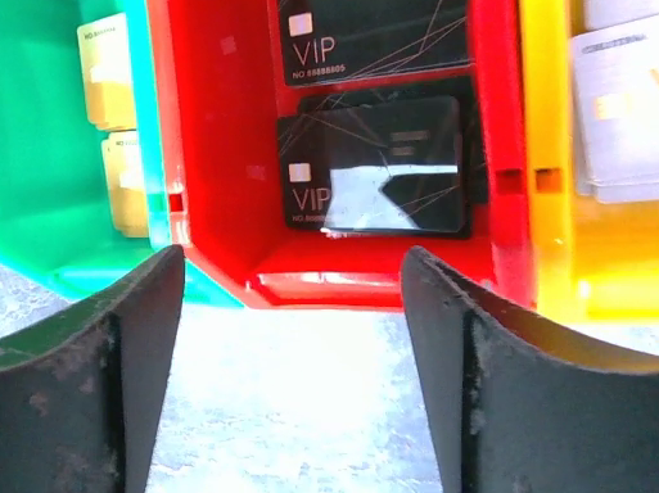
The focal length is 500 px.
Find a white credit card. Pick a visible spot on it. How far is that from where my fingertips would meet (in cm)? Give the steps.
Where the fingertips would meet: at (291, 257), depth ≈ 14.9 cm
White credit card: at (641, 71), depth ≈ 17.5 cm
Forward = object depth - fingertip depth = 17.5 - 14.9 = 2.6 cm
Right of the fingertips ≈ 12.3 cm
Down from the fingertips ≈ -6.2 cm
Total distance = √(forward² + right² + down²) = √(2.6² + 12.3² + (-6.2)²) = 14.0 cm
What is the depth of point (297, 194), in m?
0.237
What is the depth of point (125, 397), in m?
0.099
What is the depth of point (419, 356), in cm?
13.1
